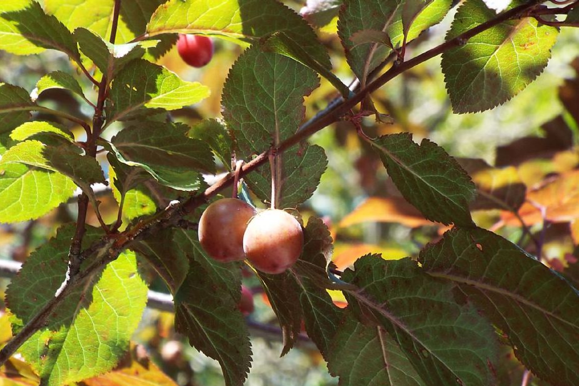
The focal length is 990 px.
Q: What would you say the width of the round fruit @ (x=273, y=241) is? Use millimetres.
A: 23 mm.
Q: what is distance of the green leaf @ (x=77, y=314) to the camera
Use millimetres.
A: 423 mm.
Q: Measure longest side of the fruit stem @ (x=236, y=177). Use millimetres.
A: 15 mm.
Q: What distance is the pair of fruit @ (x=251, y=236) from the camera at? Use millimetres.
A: 356 mm.
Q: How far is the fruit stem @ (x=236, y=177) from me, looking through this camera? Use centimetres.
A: 38.3 cm.
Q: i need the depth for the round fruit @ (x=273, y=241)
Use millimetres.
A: 350 mm.
